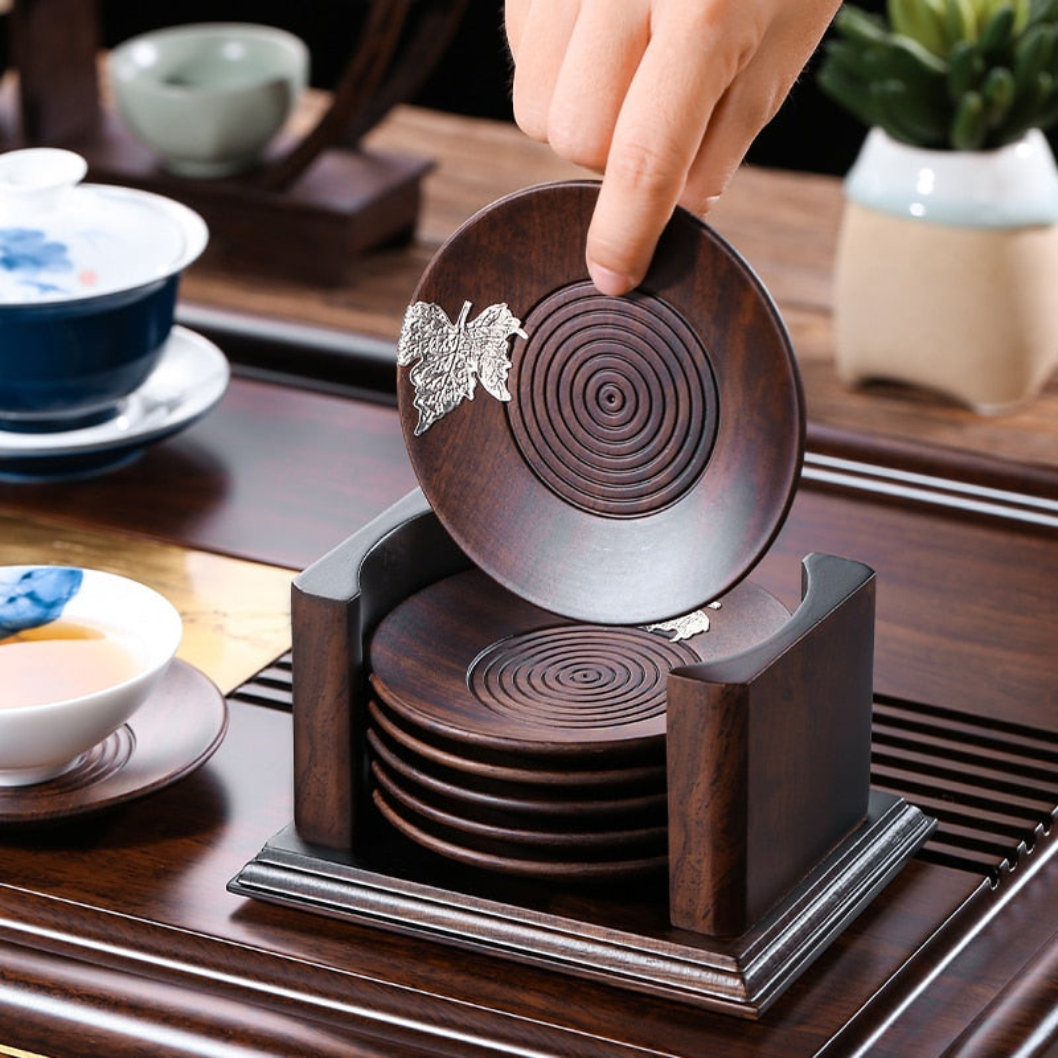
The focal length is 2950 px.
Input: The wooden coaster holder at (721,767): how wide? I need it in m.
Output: 0.133 m or so.
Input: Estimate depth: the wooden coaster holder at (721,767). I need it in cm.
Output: 59.3 cm, roughly.
